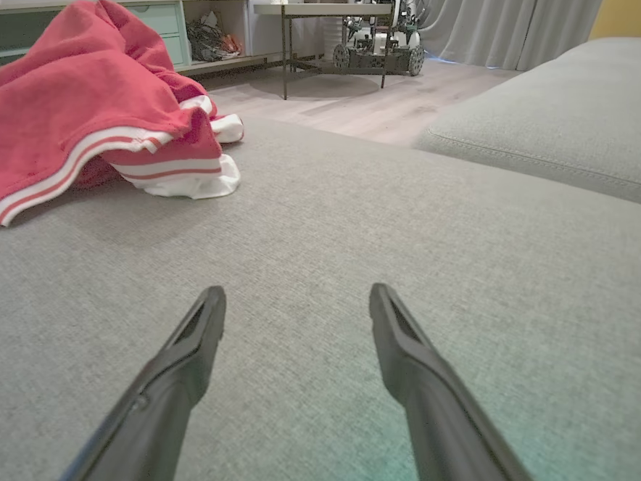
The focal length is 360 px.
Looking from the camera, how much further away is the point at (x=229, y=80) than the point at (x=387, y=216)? approx. 226 centimeters
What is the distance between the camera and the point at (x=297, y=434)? approx. 11 centimeters
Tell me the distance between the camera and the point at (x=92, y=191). approx. 25 centimeters
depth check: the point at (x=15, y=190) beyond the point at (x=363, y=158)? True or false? false
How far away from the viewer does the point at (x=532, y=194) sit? approx. 26 centimeters
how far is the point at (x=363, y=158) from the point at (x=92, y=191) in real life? approx. 22 centimeters
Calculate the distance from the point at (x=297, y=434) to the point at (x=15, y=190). approx. 24 centimeters
